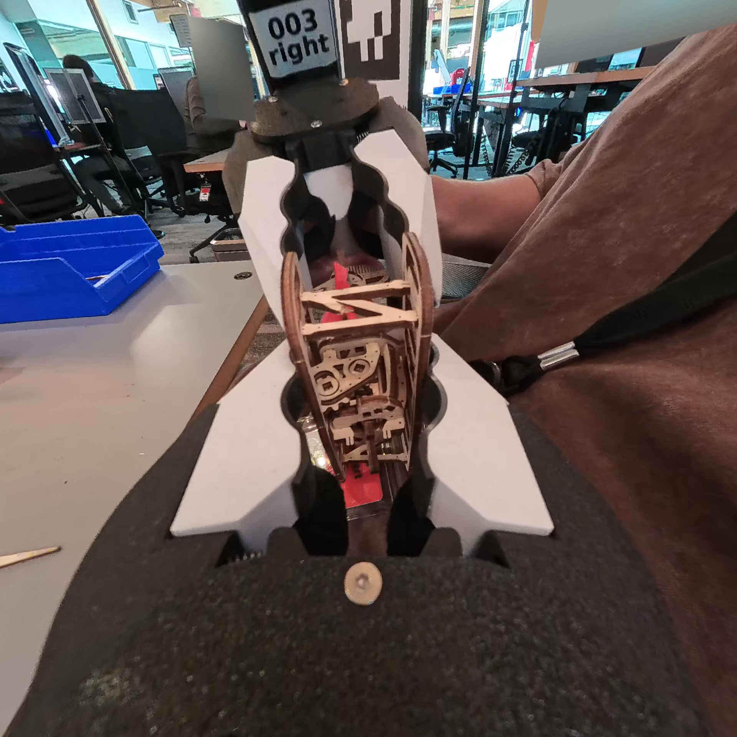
> How far does the spot at [56, 249] lie from the point of view of this shot? Measure in cm.
62.6 centimeters.
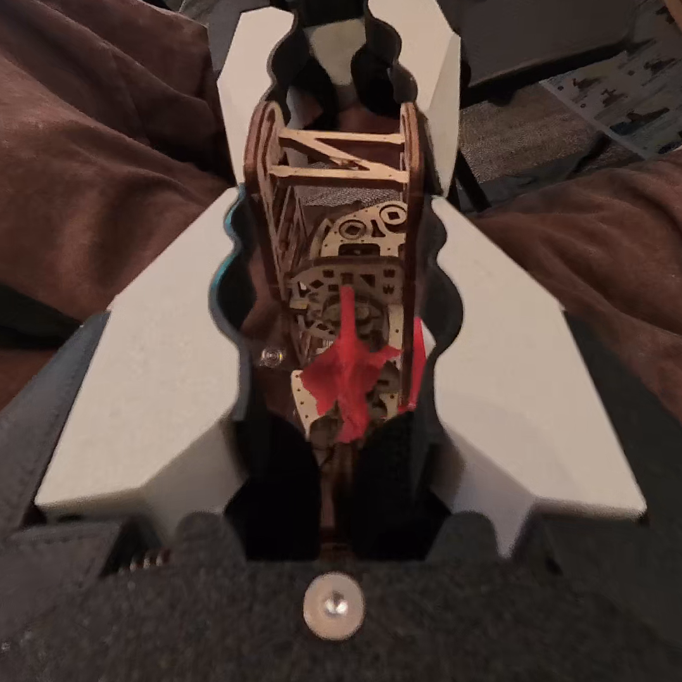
> How far does the spot at [218, 565] lie from the point of view of this shot? Measure in cm.
6.1 centimeters.
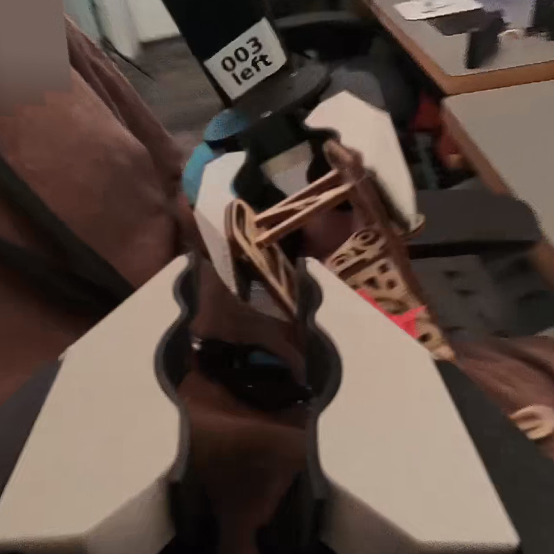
> How far does the spot at [553, 483] lie from the point of view of this shot? Measure in cm.
7.0 centimeters.
